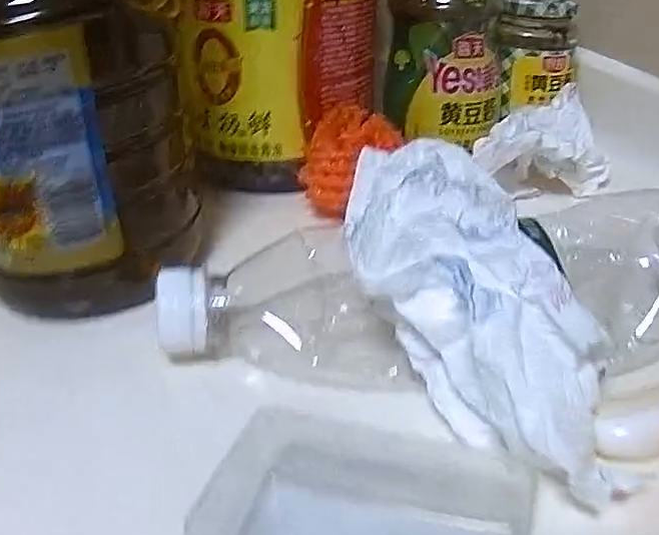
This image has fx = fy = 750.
Which is the closer of the two, the spot at [418, 458] or the spot at [412, 128]?
the spot at [418, 458]

Which is the closer of the two, the spot at [388, 102] or the spot at [649, 510]?
the spot at [649, 510]

Which is the closer of the two, the spot at [403, 258] or the spot at [280, 183]?
the spot at [403, 258]

What's the depth of the spot at [132, 373] in this frame? Use centimeters.
28 centimetres

The spot at [403, 258] and the spot at [280, 183]: distance? Use centimeters.
18 centimetres

